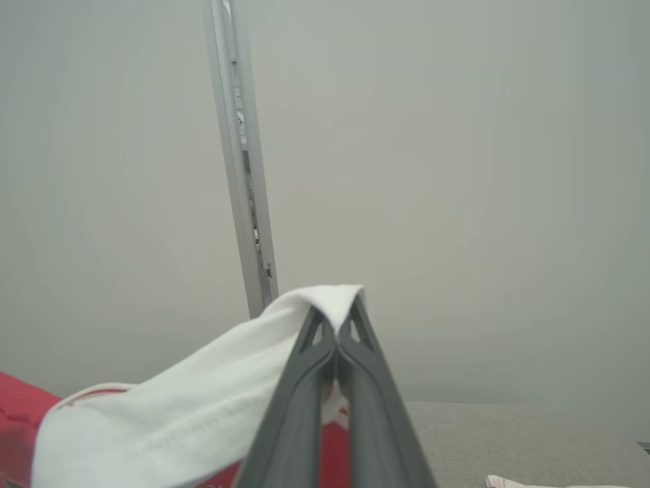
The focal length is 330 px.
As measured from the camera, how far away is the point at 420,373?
29.57 inches

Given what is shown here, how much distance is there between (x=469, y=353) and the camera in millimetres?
714

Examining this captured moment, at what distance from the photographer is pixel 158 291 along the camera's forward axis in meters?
0.81

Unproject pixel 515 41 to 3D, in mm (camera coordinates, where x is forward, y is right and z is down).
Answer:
(547, 319, -341)

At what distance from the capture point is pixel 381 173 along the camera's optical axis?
65.0 centimetres

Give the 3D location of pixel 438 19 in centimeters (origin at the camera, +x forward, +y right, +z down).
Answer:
(56.1, 19.3, -38.3)

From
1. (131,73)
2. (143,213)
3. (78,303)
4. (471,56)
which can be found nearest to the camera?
(471,56)

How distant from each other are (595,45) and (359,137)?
1.363 ft

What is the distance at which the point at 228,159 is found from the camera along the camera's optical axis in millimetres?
692

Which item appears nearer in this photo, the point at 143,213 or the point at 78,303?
the point at 143,213

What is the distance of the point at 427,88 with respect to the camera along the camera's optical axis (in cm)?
59.3

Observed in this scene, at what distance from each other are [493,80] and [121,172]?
2.519ft

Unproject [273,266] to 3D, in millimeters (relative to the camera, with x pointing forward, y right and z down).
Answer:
(750, -116, 50)

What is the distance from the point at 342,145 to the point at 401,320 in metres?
0.39

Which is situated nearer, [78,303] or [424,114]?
[424,114]

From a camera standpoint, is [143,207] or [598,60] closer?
[598,60]

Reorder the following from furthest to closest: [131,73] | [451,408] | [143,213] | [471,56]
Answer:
[143,213] → [131,73] → [471,56] → [451,408]

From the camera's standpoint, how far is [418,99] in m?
0.60

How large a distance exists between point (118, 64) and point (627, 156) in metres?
0.97

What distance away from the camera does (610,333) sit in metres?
0.64

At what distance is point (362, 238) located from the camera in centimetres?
69.3

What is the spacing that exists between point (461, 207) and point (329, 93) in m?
0.33

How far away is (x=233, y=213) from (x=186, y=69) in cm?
29.6
